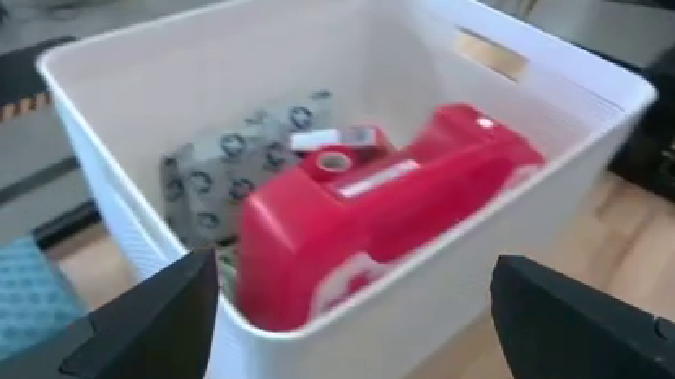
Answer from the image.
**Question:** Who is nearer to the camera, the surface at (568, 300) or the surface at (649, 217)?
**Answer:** the surface at (568, 300)

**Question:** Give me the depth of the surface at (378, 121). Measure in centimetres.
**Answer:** 64 cm

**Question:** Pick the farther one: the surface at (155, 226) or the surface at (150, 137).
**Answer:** the surface at (150, 137)

